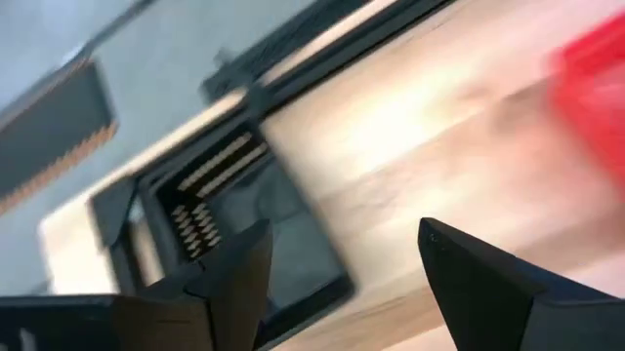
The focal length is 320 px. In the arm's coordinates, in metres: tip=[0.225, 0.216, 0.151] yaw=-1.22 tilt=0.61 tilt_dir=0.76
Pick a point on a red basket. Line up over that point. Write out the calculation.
Red basket: at (589, 96)
Where the gripper would land: (381, 239)
Error right in the image: about 0.130 m
Error up in the image: about 0.080 m
Image right, in the arm's axes = (cos(yaw), sin(yaw)) = (cos(-1.22), sin(-1.22)) = (0.344, -0.939)
Image up, in the arm's axes = (-sin(yaw), cos(yaw)) = (0.939, 0.344)
Move = error right * image right + error up * image up = 0.130 * (0.344, -0.939) + 0.080 * (0.939, 0.344) = (0.120, -0.095) m
Goal = tip + move = (0.225, 0.216) + (0.120, -0.095) = (0.345, 0.121) m
Length of the move = sqrt(0.120^2 + (-0.095)^2) = 0.153 m
Lined up already (within 0.02 m)? 0.153 >= 0.02, so no
